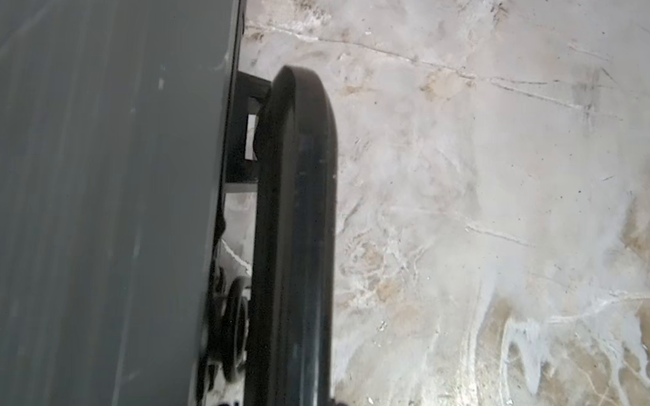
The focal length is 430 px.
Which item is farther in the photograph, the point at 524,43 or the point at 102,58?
the point at 524,43

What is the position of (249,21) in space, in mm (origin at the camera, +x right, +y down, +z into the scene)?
(-37, -80, 196)

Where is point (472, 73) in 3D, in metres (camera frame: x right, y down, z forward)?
(0.073, -0.061, 0.222)

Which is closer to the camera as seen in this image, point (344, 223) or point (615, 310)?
point (344, 223)

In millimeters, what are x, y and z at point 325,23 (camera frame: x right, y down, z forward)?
(-1, -82, 206)

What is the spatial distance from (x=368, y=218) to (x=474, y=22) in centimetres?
11.5

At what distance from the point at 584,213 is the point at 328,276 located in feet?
0.628

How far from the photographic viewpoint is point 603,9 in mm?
251

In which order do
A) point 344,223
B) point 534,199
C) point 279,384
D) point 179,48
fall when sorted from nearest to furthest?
point 279,384 → point 179,48 → point 344,223 → point 534,199

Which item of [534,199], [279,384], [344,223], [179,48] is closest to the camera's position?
[279,384]

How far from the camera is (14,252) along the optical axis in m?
0.069

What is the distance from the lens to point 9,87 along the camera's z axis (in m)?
0.071

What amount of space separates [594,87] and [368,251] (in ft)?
0.502

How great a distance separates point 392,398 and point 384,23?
0.162 m

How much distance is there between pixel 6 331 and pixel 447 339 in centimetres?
16.9

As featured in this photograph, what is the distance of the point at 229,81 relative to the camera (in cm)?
10.0

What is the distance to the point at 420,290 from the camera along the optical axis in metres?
0.196

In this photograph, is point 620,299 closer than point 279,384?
No

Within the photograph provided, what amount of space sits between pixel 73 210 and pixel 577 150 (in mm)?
234

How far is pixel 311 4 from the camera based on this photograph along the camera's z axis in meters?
0.206

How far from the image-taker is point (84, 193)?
7.6 cm

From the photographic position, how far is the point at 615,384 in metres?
0.212

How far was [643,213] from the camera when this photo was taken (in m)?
0.233
